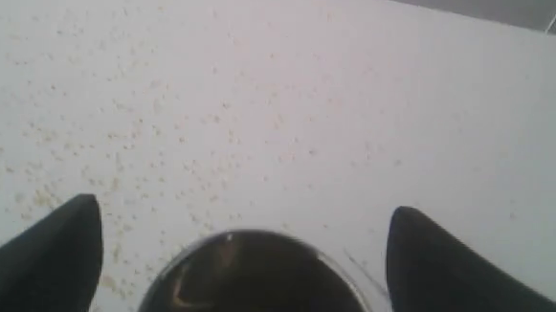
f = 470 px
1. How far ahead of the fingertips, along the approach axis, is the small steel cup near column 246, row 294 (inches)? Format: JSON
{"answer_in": 0.9}
